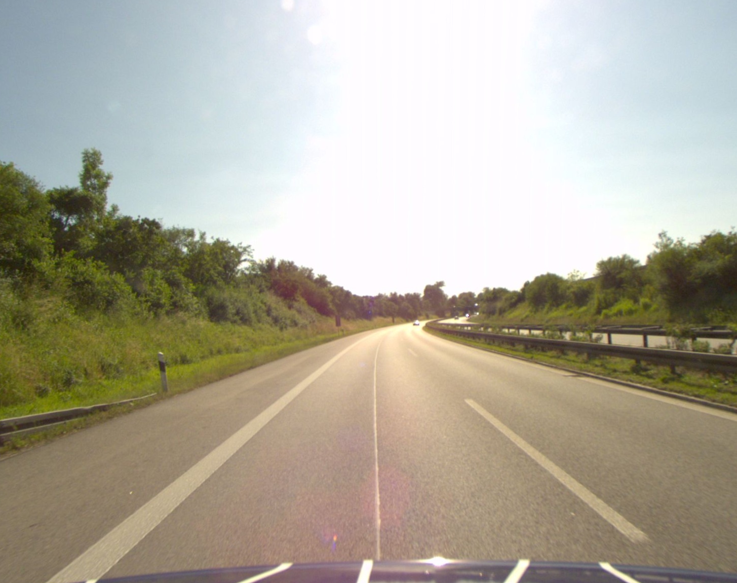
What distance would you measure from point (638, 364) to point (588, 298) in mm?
54720

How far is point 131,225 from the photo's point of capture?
25.9m

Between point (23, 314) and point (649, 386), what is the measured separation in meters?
18.2

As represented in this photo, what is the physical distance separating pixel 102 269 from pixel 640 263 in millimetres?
52069

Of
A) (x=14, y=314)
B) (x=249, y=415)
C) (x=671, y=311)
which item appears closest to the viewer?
(x=249, y=415)

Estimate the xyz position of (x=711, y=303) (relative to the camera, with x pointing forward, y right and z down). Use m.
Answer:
(34.52, 25.59, 1.02)

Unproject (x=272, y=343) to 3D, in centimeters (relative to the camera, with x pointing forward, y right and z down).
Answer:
(3597, -759, 422)

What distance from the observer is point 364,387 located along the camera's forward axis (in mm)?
12006

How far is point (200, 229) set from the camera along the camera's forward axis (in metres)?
35.8

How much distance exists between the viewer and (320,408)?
9.11 metres

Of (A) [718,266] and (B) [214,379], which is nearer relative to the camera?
(B) [214,379]

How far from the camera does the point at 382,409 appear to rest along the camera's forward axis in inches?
341

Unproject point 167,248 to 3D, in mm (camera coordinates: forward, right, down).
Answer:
(28325, -12233, -2524)

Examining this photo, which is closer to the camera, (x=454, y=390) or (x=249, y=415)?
(x=249, y=415)

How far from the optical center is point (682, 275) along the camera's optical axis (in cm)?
3754

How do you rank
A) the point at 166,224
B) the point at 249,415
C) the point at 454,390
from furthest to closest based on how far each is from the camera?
the point at 166,224, the point at 454,390, the point at 249,415

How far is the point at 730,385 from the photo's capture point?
8.56 meters

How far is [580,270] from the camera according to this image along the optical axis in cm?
6992

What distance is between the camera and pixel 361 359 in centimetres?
2054

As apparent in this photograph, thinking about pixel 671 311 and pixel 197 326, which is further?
pixel 671 311

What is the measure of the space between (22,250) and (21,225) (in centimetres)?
383

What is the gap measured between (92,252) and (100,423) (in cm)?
1836

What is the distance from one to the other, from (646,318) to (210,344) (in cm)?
3668
